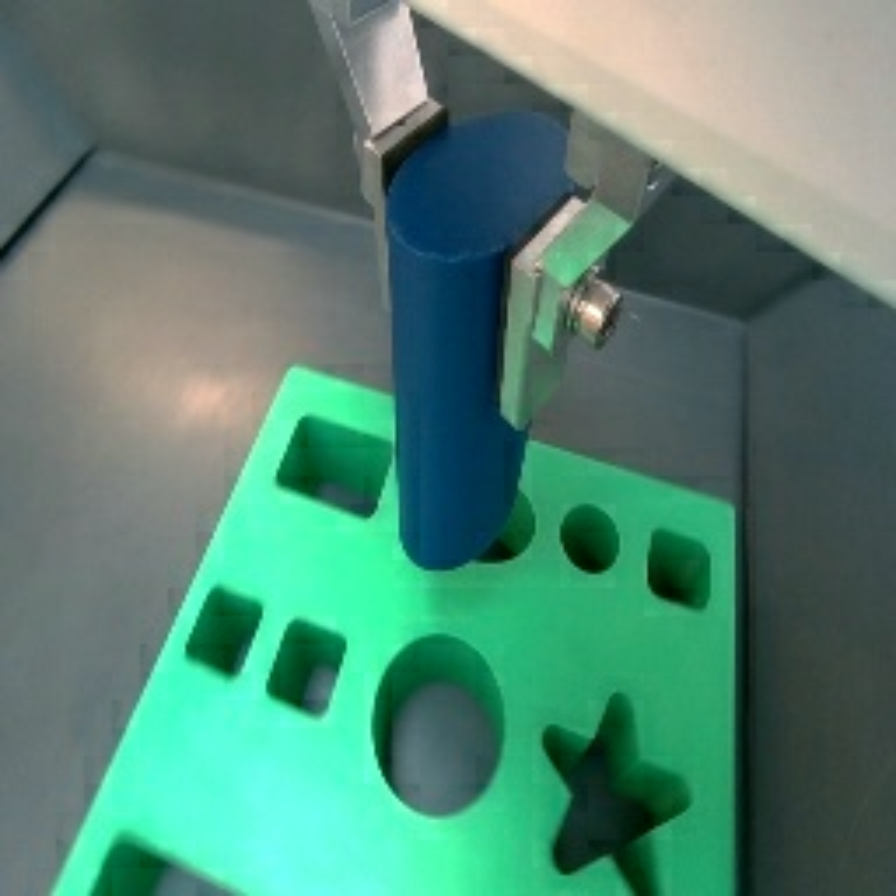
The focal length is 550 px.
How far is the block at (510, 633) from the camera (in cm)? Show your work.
Physical size ≈ 23.7 cm
Edges: (173, 633), (733, 633)
Apparent size = 733 - 173 = 560 px
Distance from the camera = focal length × physical size / apparent size = 550 × 23.7 / 560 = 23.3 cm
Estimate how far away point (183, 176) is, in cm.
44.6
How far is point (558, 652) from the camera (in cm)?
22.6
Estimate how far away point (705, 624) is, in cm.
23.0
